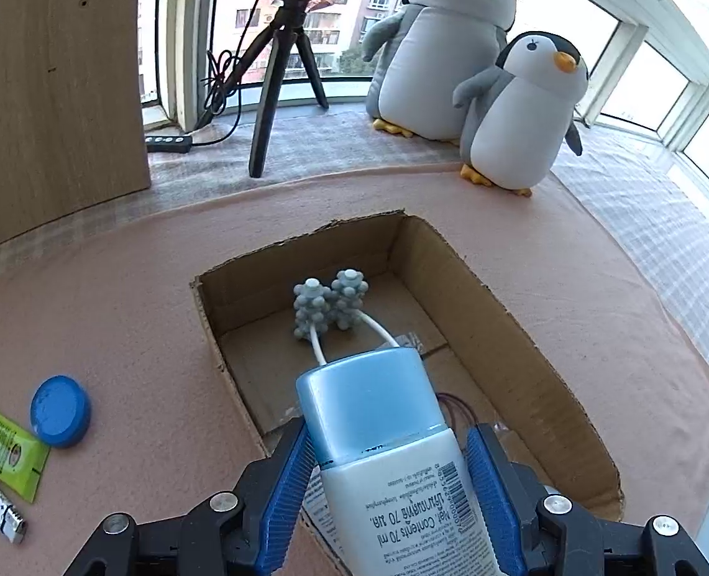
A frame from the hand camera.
### Which sits in front relative to the camera, the surface at (318, 123) or the surface at (283, 59)?
the surface at (283, 59)

### Hey, which is nearer the camera, the surface at (491, 440) or the surface at (662, 128)?
the surface at (491, 440)

### does the surface at (82, 406) exceed 0.4 m in distance from the camera
no

### Which object, the surface at (675, 123) or the surface at (557, 31), has more distance to the camera?
the surface at (675, 123)

### How far is the surface at (557, 31) located from the surface at (283, 59)? Roughly is fine.
~0.61 m

### Measure the straight-line distance from the surface at (662, 128) to the surface at (82, 406). Roughly is fine.
~1.75 m

